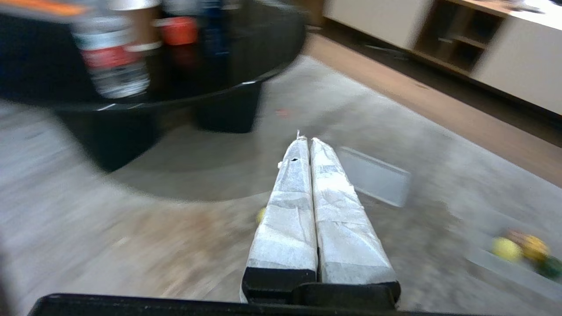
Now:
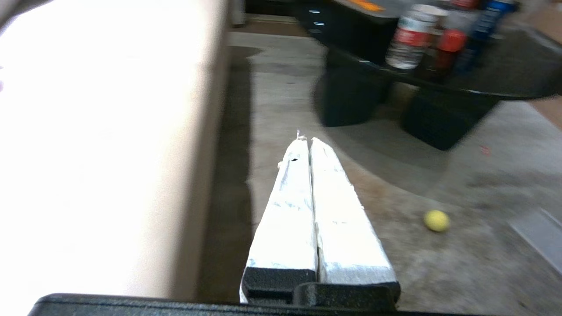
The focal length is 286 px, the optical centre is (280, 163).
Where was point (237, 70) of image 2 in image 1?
hidden
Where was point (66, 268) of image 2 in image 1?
out of view
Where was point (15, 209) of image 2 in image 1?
out of view
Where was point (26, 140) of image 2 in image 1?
out of view
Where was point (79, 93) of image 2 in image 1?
out of view
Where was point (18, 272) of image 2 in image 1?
out of view
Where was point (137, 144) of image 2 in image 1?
out of view
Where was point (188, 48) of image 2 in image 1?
out of view
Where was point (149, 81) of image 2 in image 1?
out of view
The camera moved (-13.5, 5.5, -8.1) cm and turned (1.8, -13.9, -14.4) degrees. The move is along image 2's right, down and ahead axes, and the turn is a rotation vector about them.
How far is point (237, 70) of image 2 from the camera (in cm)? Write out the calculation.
In image 1: hidden, so can't triangulate
Depth by eye: about 147.6 cm
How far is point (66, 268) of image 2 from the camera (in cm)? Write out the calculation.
In image 1: out of view, so can't triangulate
Depth by eye: about 31.2 cm
